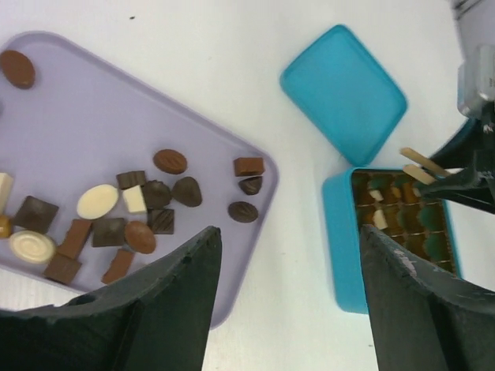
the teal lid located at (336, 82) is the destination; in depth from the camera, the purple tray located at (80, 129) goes farther
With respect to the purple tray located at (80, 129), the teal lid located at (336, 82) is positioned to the right in the frame.
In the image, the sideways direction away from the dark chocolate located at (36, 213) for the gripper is right.
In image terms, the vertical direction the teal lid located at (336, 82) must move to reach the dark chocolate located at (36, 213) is down.
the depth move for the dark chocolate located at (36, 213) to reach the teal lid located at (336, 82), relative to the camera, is farther
